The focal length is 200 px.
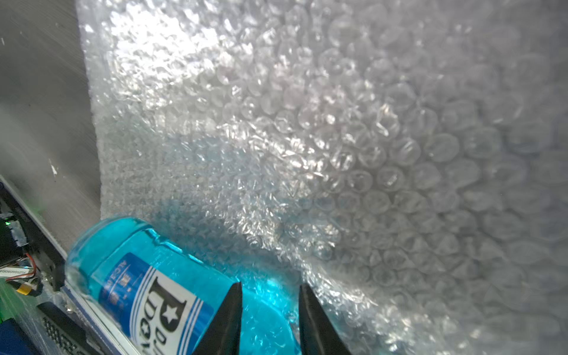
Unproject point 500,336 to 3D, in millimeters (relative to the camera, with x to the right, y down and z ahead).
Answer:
(91, 60, 81)

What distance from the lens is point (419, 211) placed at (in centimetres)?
8.2

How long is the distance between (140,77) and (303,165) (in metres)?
0.120

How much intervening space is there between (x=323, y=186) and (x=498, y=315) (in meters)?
0.083

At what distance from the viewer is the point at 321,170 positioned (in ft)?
0.312

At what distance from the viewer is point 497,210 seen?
2.81 inches

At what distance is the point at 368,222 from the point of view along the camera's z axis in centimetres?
9.2

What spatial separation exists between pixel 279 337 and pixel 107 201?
0.198 m

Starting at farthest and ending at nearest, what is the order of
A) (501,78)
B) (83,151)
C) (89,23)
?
(83,151) > (89,23) > (501,78)

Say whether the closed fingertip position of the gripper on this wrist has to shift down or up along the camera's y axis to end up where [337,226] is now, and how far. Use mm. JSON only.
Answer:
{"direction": "up", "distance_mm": 29}

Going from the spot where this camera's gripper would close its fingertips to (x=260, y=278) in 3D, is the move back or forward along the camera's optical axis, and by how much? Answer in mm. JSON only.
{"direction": "forward", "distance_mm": 34}

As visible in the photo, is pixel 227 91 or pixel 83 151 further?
pixel 83 151

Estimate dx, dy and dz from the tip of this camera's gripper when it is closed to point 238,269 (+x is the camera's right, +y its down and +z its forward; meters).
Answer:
(-0.027, 0.008, 0.042)

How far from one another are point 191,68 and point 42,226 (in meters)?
0.361

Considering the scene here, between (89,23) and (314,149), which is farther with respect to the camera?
(89,23)

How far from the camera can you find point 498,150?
6.7 centimetres

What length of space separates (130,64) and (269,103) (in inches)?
4.19

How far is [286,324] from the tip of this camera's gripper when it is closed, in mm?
14

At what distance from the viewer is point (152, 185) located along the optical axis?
154 mm

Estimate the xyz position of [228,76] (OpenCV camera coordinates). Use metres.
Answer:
(-0.024, -0.049, 0.101)

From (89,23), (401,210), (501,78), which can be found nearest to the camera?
(501,78)

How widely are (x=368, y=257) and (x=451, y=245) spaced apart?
0.106ft

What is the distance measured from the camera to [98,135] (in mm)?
171

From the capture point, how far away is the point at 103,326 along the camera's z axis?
0.267m

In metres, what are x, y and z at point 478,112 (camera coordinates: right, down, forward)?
(0.068, -0.021, 0.067)

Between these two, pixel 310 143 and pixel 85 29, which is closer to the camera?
pixel 310 143

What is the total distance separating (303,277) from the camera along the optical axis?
115mm
